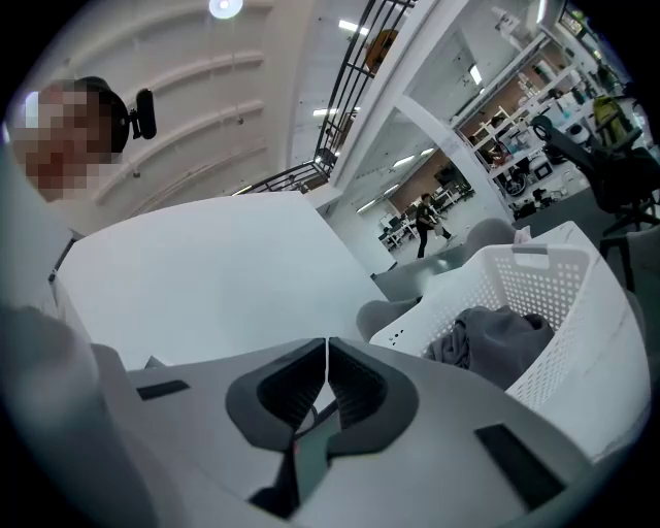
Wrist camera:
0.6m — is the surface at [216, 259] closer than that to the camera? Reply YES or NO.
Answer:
NO
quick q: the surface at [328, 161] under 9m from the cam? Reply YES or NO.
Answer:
YES
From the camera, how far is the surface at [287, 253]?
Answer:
approx. 1.43m
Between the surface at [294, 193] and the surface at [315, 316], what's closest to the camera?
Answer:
the surface at [315, 316]
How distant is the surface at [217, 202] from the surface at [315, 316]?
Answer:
approx. 1.55m
